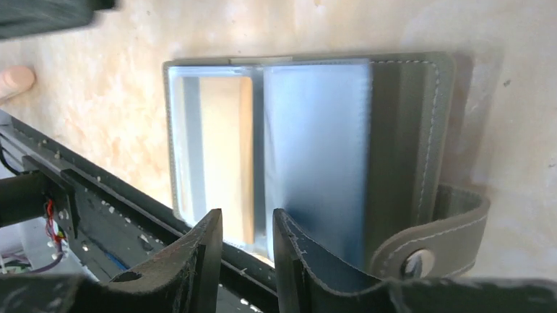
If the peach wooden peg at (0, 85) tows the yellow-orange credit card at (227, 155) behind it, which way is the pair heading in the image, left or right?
Left
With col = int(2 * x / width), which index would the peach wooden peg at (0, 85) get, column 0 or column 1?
Column 0
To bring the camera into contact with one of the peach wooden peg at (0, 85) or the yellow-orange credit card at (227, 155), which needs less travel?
The yellow-orange credit card
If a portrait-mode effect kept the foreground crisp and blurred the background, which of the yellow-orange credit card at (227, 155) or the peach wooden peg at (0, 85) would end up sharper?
The yellow-orange credit card
